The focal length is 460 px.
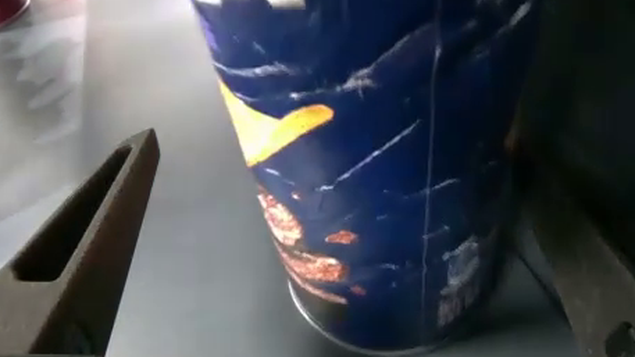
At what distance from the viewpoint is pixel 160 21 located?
0.304 metres

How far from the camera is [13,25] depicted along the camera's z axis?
0.329m

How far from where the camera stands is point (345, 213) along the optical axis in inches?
3.45

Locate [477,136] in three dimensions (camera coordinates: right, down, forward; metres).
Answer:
(0.027, -0.007, 0.078)

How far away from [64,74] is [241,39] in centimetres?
26.4

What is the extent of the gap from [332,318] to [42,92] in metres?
0.234

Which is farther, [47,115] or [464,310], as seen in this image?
[47,115]

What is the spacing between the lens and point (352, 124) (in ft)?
0.230

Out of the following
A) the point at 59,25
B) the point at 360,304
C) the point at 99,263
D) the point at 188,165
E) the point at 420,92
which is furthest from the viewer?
the point at 59,25

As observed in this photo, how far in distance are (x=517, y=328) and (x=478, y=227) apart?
63 millimetres

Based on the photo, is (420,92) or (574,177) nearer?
(420,92)

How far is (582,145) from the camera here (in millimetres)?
105

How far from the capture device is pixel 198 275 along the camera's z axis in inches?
6.87

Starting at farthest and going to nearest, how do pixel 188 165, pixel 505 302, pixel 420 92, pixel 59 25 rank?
pixel 59 25 → pixel 188 165 → pixel 505 302 → pixel 420 92

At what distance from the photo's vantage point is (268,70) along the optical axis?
64mm

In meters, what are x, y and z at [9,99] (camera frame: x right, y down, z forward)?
(-0.186, -0.048, 0.264)

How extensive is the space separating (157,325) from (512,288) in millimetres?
123

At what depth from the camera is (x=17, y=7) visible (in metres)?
0.336

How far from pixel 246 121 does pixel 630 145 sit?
3.15 inches

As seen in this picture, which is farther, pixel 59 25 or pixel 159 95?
pixel 59 25

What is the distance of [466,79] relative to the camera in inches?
2.62

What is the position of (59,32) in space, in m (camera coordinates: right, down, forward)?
(-0.185, -0.104, 0.313)

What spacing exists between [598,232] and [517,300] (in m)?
0.070
